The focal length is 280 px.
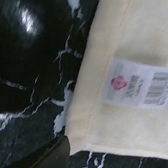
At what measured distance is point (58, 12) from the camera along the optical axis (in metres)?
0.15

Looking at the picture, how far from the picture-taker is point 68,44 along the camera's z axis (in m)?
0.16

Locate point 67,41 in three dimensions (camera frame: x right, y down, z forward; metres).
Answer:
(-0.008, -0.022, 0.157)

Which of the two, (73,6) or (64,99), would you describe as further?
(64,99)

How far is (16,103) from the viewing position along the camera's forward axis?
6.35 inches

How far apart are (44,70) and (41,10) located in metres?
0.03

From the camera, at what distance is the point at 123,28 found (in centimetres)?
16.1

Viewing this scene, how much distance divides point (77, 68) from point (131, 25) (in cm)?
4.0

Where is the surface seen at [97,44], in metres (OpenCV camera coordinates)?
(0.008, -0.021, 0.157)

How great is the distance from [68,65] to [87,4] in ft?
0.11

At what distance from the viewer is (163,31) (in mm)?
173

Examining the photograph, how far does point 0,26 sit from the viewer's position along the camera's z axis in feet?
0.47

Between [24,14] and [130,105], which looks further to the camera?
[130,105]

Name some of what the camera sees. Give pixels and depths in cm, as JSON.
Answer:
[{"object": "white label", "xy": [137, 83], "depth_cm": 17.0}]

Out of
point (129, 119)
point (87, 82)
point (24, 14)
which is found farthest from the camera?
point (129, 119)

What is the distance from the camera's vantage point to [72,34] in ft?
0.51

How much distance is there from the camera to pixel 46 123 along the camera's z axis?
0.17 m
